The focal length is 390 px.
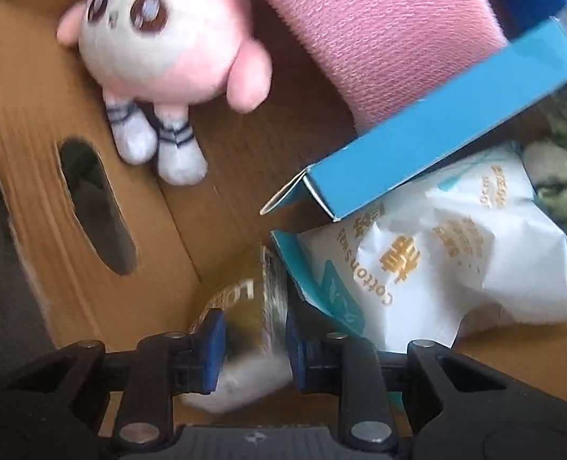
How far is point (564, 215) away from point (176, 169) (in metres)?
0.179

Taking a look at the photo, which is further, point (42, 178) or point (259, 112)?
point (259, 112)

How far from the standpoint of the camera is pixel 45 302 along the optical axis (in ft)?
0.406

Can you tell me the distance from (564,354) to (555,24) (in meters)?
0.112

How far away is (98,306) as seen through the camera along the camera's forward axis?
147 mm

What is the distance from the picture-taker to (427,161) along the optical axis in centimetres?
11.6

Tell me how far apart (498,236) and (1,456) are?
0.149 meters

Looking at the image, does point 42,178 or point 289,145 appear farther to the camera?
point 289,145

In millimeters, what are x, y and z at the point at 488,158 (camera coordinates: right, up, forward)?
(80, 27, 138)

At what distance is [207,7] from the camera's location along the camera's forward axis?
0.450ft

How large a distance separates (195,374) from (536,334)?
0.126m

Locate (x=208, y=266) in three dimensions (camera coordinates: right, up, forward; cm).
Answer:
(-4.1, -2.0, 21.6)

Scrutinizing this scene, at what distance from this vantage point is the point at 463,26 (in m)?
0.125

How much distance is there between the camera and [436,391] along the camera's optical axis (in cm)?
6.9

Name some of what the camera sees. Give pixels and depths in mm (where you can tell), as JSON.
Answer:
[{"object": "folded pink cloth", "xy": [365, 4], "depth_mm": 127}, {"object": "box wall", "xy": [46, 126], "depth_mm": 155}, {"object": "cotton swab bag", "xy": [445, 264], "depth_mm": 139}, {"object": "shiny crinkly packet", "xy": [253, 312]}, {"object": "blue carton", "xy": [445, 121], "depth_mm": 112}]

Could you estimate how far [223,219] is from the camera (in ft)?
0.694

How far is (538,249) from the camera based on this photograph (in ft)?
0.397
